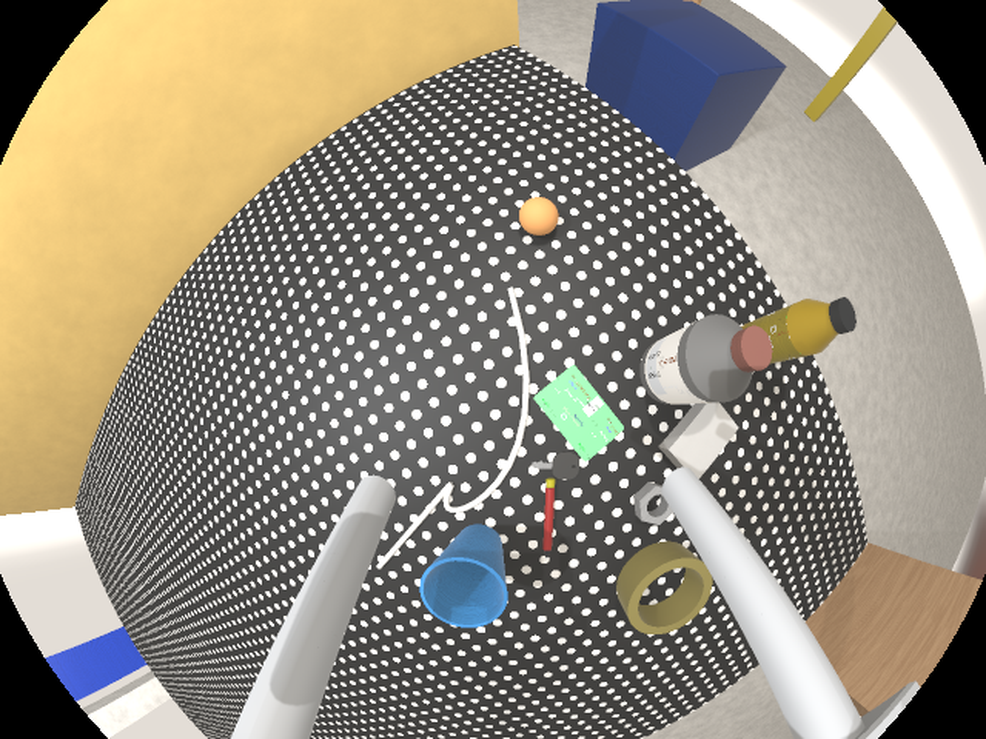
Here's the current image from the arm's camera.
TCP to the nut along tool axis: 16.5 cm.
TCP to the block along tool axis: 17.9 cm.
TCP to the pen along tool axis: 17.5 cm.
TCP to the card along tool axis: 22.3 cm.
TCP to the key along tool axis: 20.1 cm.
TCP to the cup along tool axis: 12.5 cm.
